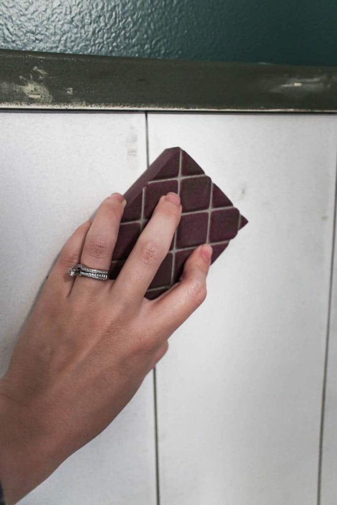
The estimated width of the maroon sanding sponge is 67 mm.
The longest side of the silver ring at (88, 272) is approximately 21 mm.
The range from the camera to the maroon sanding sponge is 362 mm.
